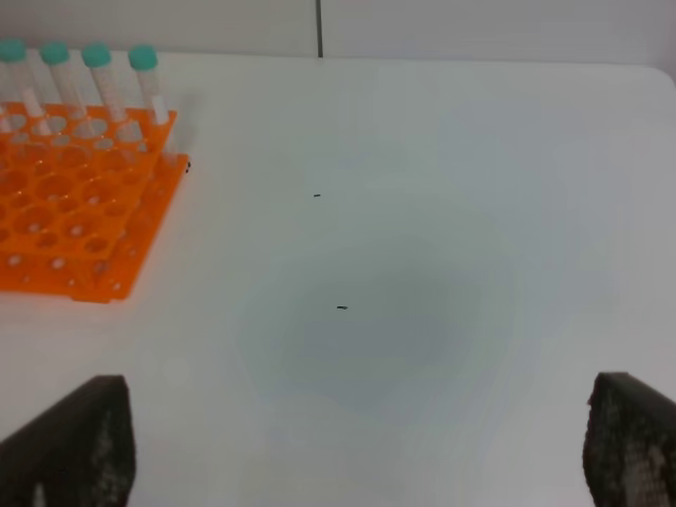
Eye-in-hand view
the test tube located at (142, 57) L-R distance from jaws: 0.137 meters left
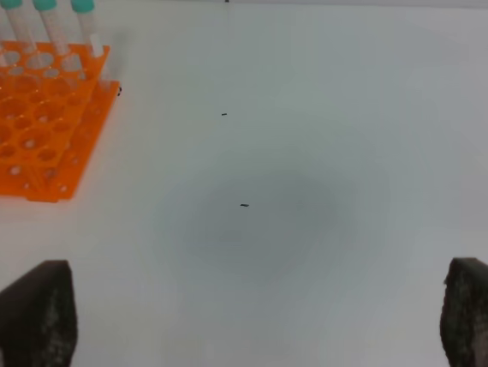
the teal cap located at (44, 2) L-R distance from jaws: 0.174 meters left
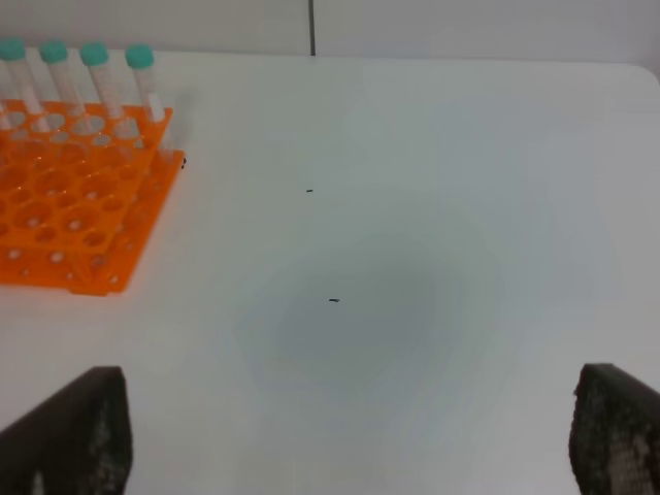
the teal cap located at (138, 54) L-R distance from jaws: 0.137 meters left
